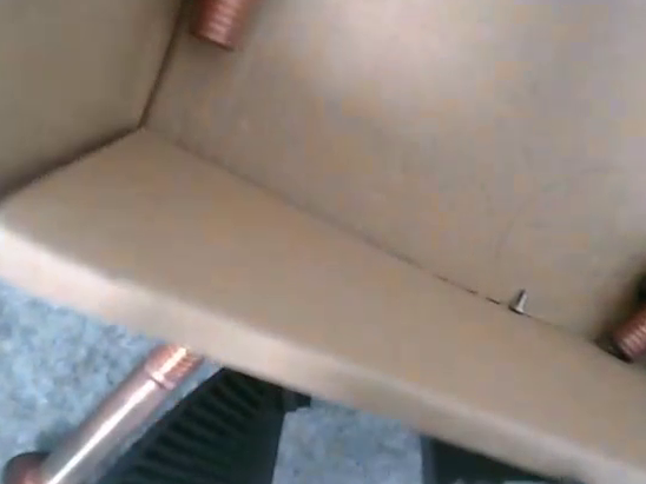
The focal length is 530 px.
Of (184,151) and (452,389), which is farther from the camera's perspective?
(184,151)

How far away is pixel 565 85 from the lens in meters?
0.108

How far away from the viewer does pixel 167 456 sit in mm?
87

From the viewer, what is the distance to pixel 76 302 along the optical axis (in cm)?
5.1

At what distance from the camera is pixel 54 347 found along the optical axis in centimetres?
11.4

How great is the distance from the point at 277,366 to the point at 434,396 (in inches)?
0.76

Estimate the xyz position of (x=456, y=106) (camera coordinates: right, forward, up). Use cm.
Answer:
(2.7, 10.7, 2.7)

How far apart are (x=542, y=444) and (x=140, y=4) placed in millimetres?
80

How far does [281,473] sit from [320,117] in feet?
0.285

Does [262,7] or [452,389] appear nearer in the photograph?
[452,389]

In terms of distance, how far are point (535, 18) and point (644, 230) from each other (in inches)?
2.16

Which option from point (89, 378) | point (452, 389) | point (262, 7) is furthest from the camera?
point (89, 378)

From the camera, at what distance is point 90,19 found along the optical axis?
63mm

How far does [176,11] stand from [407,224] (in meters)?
0.060

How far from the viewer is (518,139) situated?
0.111 metres

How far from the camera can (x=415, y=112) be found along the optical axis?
0.106 meters

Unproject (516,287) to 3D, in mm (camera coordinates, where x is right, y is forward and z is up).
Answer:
(45, 121, -11)

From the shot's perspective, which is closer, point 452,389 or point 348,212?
point 452,389

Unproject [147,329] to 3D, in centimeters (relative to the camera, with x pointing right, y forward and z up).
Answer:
(-1.7, 5.3, -0.9)

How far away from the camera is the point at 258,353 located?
0.182 feet

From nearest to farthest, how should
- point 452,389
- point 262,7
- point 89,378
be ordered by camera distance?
point 452,389, point 262,7, point 89,378

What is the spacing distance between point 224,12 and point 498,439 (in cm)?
7.6

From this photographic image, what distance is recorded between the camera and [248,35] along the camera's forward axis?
9.8 cm
